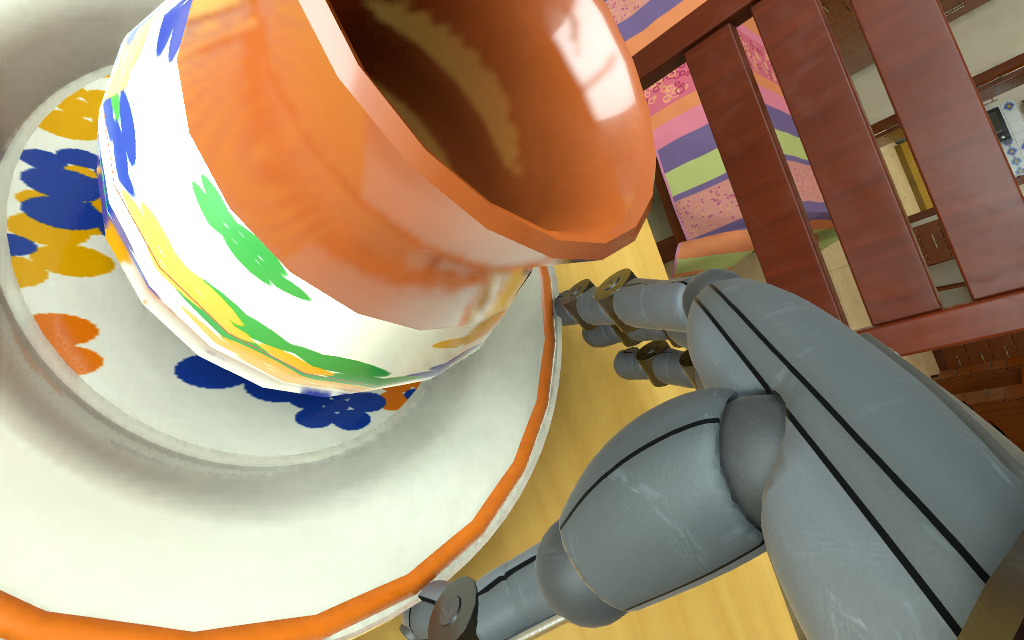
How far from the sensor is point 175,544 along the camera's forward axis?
0.315 ft

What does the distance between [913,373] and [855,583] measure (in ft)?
0.114

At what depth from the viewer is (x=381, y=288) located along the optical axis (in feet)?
0.266

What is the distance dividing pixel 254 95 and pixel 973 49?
711.5 centimetres

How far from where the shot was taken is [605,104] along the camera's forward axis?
10.4 centimetres

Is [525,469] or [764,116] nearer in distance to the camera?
[525,469]

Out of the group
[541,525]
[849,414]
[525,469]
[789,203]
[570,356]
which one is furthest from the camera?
[789,203]

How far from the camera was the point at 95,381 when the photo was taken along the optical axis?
4.04 inches

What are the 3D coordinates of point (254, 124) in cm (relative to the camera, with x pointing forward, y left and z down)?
(7.1, 3.3, -2.5)

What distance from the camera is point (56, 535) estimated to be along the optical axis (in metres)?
0.086

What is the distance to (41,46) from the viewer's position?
0.109 metres

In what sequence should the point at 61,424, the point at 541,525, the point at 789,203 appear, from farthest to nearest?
the point at 789,203 > the point at 541,525 > the point at 61,424

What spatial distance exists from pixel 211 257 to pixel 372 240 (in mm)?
24

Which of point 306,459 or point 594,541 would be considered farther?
point 306,459

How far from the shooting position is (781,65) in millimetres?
645

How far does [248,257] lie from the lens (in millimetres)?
77

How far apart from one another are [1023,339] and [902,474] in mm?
6419

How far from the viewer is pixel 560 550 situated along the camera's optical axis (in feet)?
0.310

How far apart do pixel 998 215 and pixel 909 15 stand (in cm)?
22.1

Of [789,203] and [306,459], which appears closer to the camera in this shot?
[306,459]

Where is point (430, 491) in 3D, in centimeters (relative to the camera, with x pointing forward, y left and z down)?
(13.3, 2.0, 4.2)

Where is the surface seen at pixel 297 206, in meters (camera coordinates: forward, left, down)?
(0.073, 0.029, -0.015)

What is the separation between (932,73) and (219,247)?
706 millimetres
